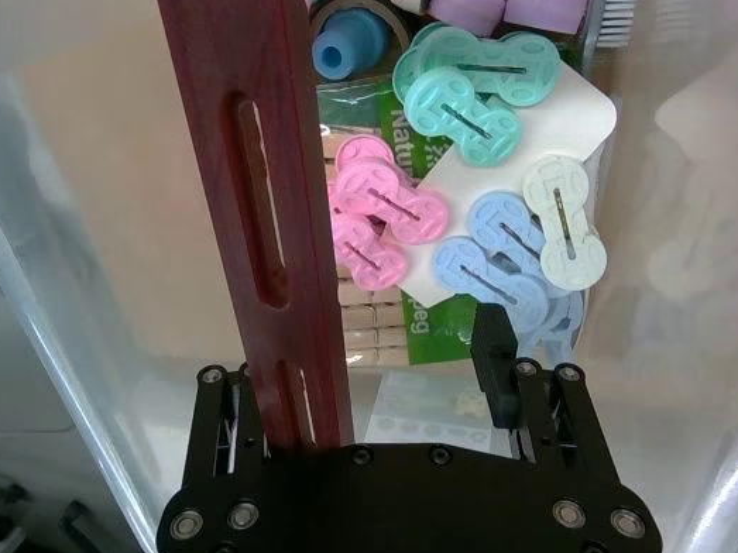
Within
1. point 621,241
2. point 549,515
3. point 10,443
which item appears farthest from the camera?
point 10,443

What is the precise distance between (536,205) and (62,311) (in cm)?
17.1

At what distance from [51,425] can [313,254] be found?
1.875 m

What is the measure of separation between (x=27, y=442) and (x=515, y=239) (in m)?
2.017

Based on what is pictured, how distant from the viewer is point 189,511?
114 mm

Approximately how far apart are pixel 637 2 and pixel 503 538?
0.603 ft

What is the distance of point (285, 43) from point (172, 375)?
37.7 cm

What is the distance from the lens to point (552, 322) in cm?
24.2

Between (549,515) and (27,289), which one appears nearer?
(549,515)

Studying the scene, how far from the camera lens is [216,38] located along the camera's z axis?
8.3 centimetres

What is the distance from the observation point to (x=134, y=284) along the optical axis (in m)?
0.371

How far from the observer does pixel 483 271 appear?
0.762ft

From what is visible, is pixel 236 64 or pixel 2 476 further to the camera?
pixel 2 476

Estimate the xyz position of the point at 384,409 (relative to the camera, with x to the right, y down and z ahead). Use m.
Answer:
(0.008, 0.068, 0.285)

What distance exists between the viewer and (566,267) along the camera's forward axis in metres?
0.218

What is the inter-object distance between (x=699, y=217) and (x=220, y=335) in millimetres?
289

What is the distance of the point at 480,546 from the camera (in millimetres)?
107

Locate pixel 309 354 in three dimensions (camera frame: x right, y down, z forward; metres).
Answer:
(-0.012, 0.016, 0.113)

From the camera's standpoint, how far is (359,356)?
0.929ft

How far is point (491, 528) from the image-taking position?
0.360ft

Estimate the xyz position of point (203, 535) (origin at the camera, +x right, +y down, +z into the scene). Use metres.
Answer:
(-0.033, 0.052, 0.109)

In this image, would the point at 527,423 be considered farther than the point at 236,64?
Yes

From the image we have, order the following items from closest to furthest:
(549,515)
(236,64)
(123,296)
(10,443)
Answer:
(236,64), (549,515), (123,296), (10,443)
